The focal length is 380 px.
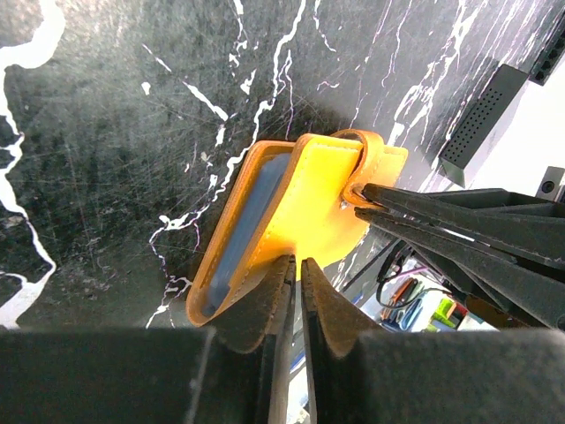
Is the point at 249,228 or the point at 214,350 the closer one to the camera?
the point at 214,350

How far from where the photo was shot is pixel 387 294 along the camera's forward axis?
67.2 cm

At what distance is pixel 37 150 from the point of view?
6.9 cm

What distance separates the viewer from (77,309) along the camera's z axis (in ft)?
0.328

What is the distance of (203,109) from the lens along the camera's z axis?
9.3 cm

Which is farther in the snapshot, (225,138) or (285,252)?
(285,252)

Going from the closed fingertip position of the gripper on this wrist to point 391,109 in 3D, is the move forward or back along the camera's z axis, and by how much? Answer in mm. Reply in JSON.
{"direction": "forward", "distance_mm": 38}

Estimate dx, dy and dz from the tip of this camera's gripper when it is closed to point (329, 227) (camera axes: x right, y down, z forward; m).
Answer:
(0.015, -0.013, 0.011)

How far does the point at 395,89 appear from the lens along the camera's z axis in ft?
0.580

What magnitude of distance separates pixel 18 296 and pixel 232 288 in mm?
62

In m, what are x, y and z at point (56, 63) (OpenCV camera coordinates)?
(-0.036, -0.024, 0.062)

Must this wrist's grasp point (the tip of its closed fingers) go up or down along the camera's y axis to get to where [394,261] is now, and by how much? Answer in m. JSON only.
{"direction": "down", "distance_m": 0.046}

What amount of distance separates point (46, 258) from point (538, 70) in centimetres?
61.2

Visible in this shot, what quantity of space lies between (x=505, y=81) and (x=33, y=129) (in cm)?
37.5

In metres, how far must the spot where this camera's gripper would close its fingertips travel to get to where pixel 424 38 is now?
0.115

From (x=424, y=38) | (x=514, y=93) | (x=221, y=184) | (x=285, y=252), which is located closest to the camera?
(x=221, y=184)

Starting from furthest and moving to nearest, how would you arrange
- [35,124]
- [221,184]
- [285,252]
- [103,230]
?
[285,252], [221,184], [103,230], [35,124]

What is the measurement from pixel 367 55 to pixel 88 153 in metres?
0.103

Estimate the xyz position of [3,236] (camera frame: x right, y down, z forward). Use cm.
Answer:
(-5.2, 0.5, 7.3)

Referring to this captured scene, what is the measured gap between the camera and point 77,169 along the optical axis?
77mm

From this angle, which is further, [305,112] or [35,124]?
[305,112]

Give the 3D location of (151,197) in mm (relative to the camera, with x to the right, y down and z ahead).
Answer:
(-33, -4, 97)

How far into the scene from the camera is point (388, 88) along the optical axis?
0.557 feet

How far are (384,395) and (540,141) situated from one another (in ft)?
2.514

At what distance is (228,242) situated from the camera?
130 mm

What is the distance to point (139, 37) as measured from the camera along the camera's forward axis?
0.070 metres

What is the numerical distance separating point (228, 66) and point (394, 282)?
2.026 feet
